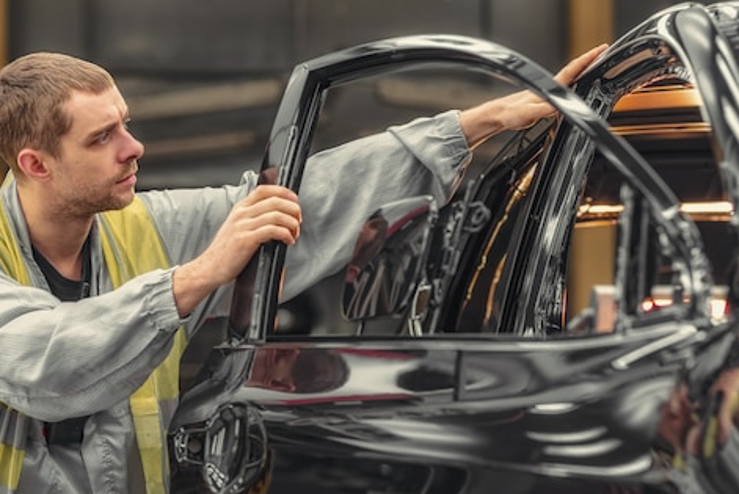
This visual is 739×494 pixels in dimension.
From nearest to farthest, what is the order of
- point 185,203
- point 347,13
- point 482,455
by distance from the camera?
point 482,455
point 185,203
point 347,13

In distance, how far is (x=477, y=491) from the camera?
2.11 m

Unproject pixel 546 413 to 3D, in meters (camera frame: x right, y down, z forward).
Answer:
(0.21, 0.20, 2.07)

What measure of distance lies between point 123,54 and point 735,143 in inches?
356

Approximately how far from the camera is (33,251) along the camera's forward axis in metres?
3.07

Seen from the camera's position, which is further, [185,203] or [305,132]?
[185,203]

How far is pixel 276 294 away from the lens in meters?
2.72

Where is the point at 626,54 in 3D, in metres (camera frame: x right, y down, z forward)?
(0.38, -0.29, 2.58)

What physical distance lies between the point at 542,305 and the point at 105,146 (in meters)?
0.81

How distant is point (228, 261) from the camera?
266 centimetres

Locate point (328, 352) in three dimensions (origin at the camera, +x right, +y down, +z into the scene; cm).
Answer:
(-6, 15, 245)

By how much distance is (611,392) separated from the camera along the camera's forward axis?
6.60 feet

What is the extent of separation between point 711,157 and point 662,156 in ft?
0.41

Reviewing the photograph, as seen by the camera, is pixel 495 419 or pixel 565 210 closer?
pixel 495 419

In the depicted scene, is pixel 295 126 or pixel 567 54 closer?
pixel 295 126

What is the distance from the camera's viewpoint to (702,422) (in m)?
1.88

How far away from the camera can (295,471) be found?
2.38m

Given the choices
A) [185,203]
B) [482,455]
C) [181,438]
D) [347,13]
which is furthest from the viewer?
[347,13]

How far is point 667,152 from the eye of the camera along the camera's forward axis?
297cm

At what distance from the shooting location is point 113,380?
2746mm

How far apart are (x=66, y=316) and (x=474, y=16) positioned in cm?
855

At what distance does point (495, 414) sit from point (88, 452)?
1021mm

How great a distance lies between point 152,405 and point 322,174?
50cm
